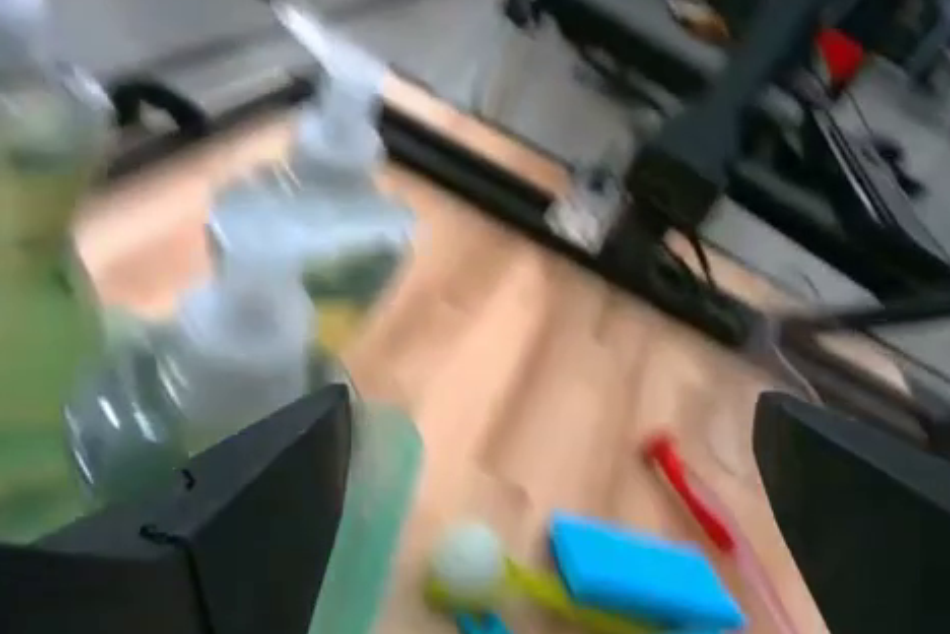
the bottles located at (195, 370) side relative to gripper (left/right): Left.
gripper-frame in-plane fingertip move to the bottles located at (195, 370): Left by 0.107 m; down by 0.035 m.
